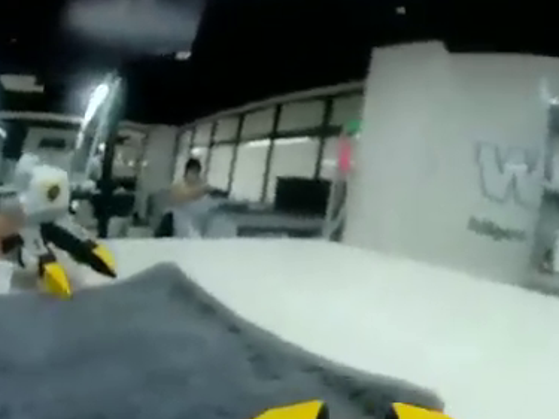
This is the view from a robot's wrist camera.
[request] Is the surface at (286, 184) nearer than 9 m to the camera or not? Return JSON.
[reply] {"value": true}
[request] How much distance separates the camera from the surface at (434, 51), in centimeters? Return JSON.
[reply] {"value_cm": 246.2}
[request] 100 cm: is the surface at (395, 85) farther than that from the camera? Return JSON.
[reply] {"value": true}
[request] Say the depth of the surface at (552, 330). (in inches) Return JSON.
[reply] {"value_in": 12.5}
